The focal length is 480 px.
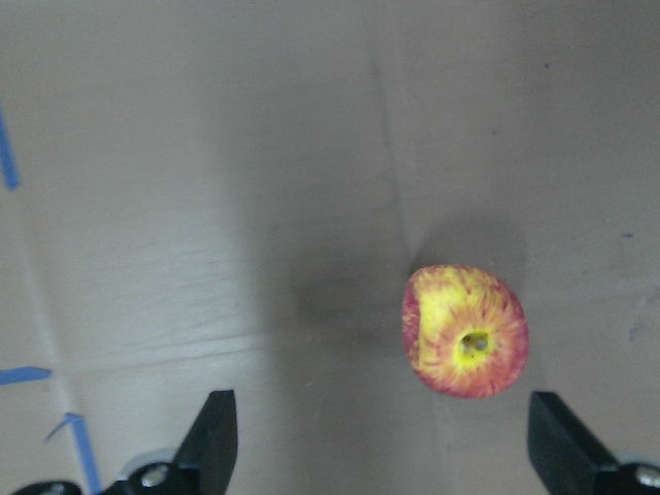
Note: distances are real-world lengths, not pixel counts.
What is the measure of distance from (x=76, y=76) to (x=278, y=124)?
12.5 cm

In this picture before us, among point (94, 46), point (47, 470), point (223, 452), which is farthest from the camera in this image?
point (47, 470)

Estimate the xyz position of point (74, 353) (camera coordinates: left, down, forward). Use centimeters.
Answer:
(16.6, 6.8, 30.4)

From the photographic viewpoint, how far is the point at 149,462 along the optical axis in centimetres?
30.4

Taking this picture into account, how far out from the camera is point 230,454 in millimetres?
142

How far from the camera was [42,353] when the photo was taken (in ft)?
0.996

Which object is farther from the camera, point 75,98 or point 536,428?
point 75,98

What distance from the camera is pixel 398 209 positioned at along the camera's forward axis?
0.986ft

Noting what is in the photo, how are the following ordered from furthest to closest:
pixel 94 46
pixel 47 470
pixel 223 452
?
1. pixel 47 470
2. pixel 94 46
3. pixel 223 452

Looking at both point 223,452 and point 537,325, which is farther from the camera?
point 537,325

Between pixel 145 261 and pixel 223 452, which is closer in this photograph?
pixel 223 452

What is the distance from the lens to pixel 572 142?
0.298 meters

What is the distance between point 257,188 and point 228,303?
0.076 meters

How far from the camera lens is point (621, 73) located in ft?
0.965

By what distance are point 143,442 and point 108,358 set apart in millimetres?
60

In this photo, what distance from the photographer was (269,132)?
29.5 cm

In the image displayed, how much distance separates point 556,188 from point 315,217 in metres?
0.153

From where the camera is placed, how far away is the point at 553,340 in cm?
31.1

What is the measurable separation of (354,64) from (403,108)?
4.0 centimetres

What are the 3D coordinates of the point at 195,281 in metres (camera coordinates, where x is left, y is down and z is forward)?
(0.088, 0.022, 0.303)

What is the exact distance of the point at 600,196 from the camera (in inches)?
11.89

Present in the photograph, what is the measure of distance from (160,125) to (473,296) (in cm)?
21.0

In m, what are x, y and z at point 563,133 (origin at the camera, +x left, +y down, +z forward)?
(-0.143, -0.071, 0.298)
